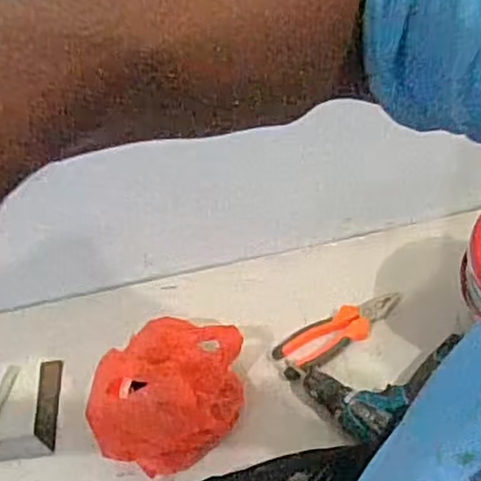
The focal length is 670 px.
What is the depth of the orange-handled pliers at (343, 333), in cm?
93.6
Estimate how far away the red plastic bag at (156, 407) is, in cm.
83.3
